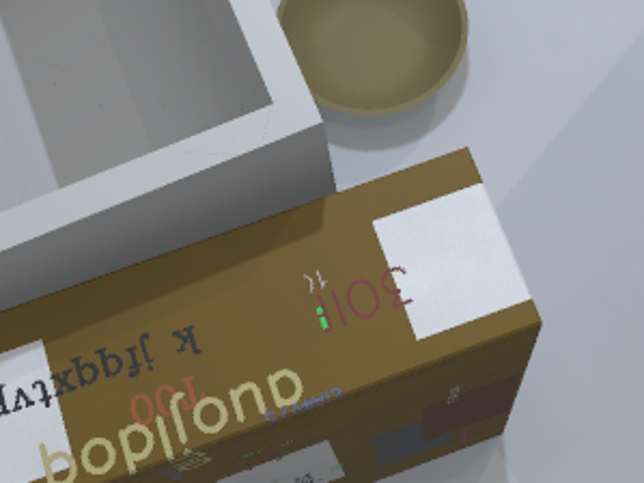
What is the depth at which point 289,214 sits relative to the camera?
350mm

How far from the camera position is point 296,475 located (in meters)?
0.43

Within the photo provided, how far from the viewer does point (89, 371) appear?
1.118 feet

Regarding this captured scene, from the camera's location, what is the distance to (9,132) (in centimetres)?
57.7

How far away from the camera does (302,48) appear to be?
0.57 m

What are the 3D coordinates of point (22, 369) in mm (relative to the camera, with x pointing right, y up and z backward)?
(-83, -35, -342)

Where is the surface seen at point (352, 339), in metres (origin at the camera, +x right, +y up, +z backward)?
(0.008, -0.027, -0.337)

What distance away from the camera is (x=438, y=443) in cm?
47.6

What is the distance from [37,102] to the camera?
581mm

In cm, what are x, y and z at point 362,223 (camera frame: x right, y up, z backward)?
(1.2, 0.5, -34.7)

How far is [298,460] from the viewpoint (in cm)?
40.2

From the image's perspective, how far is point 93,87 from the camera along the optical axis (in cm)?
58.1
